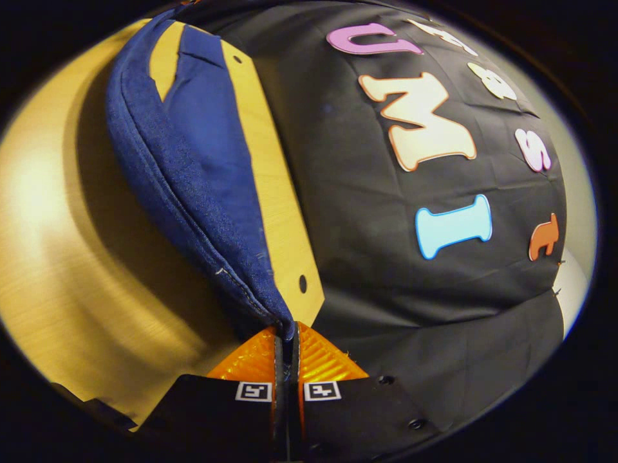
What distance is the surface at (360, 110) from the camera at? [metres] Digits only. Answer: 0.53
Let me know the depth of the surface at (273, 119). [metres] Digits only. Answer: 0.62
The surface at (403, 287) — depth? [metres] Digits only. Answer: 0.61
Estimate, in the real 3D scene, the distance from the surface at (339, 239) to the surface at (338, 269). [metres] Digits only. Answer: 0.12
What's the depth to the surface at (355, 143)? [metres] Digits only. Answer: 0.56
